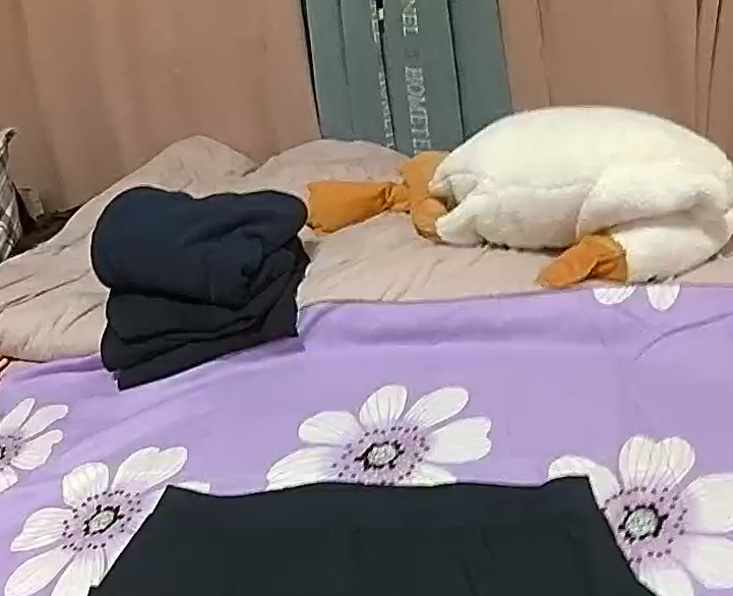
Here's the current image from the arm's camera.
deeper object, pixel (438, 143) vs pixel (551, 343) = pixel (438, 143)
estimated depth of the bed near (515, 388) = 75 cm
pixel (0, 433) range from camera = 83 cm
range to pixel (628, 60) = 128 cm
